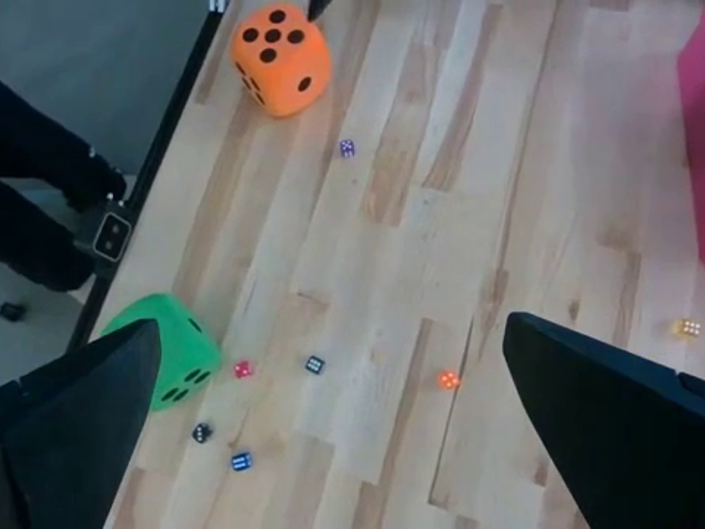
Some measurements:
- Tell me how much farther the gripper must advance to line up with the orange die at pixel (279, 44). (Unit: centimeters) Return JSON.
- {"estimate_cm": 41.2}
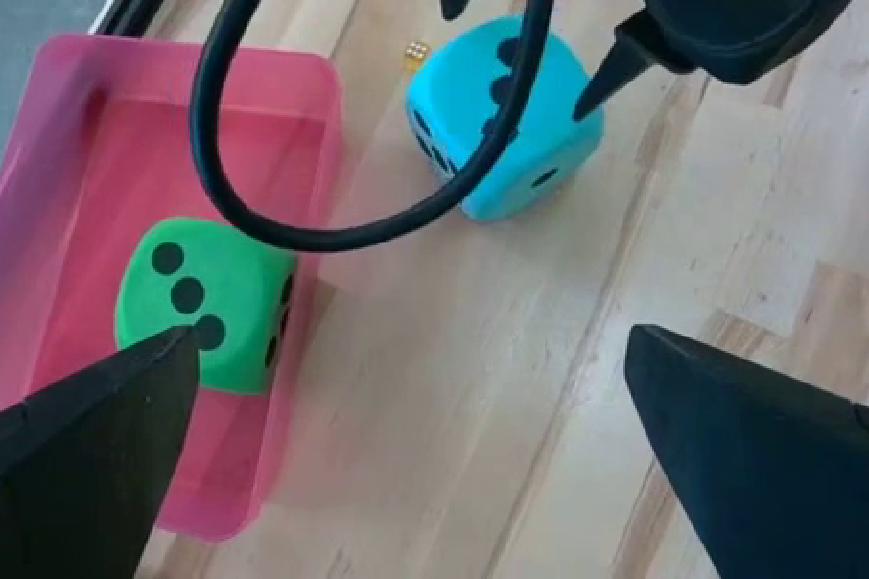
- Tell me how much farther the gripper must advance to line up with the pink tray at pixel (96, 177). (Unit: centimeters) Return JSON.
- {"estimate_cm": 30.8}
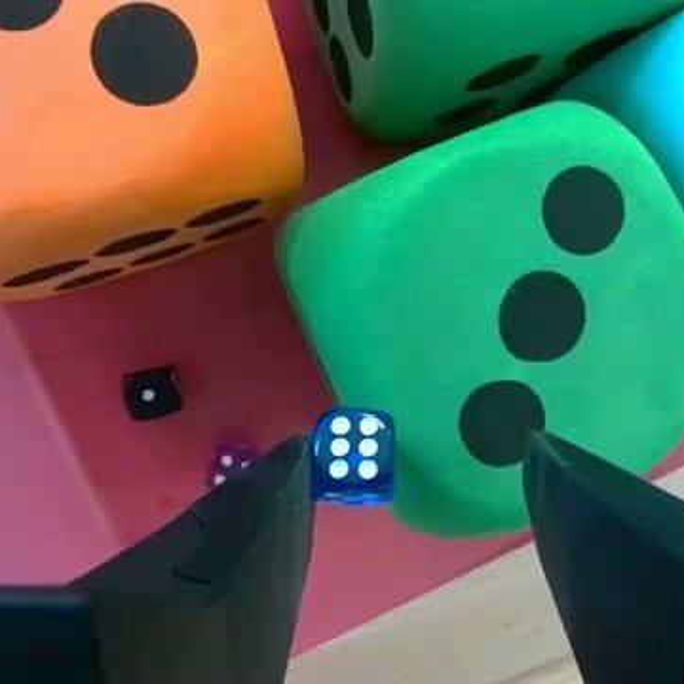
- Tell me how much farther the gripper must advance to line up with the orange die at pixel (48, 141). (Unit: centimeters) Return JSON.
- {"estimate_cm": 0.7}
